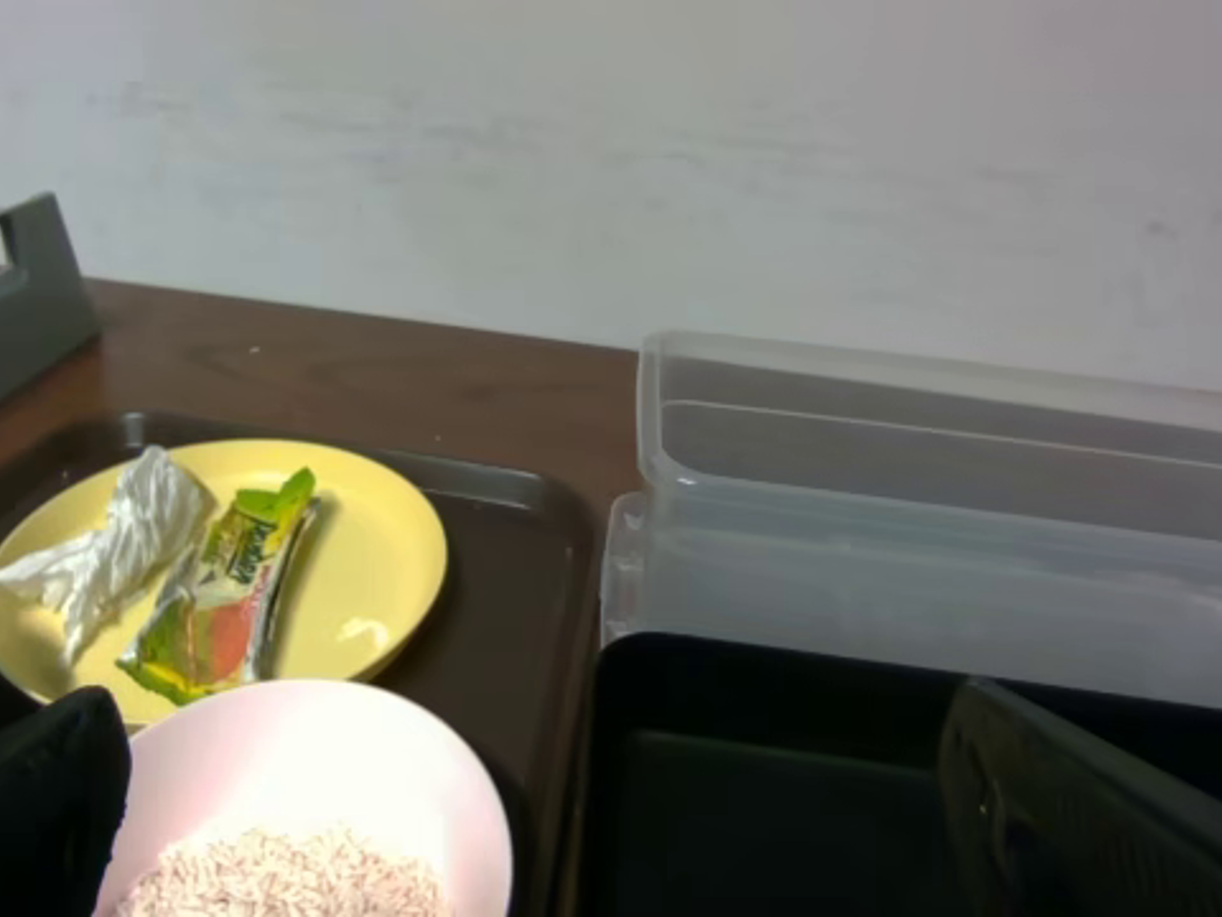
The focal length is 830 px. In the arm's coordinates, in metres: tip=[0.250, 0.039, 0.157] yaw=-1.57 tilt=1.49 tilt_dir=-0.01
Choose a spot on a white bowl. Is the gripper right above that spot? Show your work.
White bowl: at (288, 755)
Going straight down, the gripper lands: below the image
Error right in the image ≈ -0.067 m
Error up in the image ≈ 0.113 m
Image right, in the arm's axes = (cos(yaw), sin(yaw)) = (cos(-1.57), sin(-1.57)) = (0.001, -1.000)
Image up, in the arm's axes = (-sin(yaw), cos(yaw)) = (1.000, 0.001)
Move = error right · image right + error up · image up = -0.067 · (0.001, -1.000) + 0.113 · (1.000, 0.001) = (0.113, 0.067) m
New position = tip + move = (0.250, 0.039) + (0.113, 0.067) = (0.363, 0.106) m
Distance to move = √(0.113² + 0.067²) = 0.131 m
Lined up (within 0.02 m)? 0.131 ≥ 0.02, so no
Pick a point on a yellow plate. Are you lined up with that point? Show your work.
Yellow plate: at (367, 564)
Going straight down, the gripper lands: below the image
Error right in the image ≈ -0.063 m
Error up in the image ≈ 0.237 m
Image right, in the arm's axes = (cos(yaw), sin(yaw)) = (cos(-1.57), sin(-1.57)) = (0.001, -1.000)
Image up, in the arm's axes = (-sin(yaw), cos(yaw)) = (1.000, 0.001)
Move = error right · image right + error up · image up = -0.063 · (0.001, -1.000) + 0.237 · (1.000, 0.001) = (0.237, 0.063) m
New position = tip + move = (0.250, 0.039) + (0.237, 0.063) = (0.487, 0.102) m
Distance to move = √(0.237² + 0.063²) = 0.245 m
Lined up (within 0.02 m)? 0.245 ≥ 0.02, so no
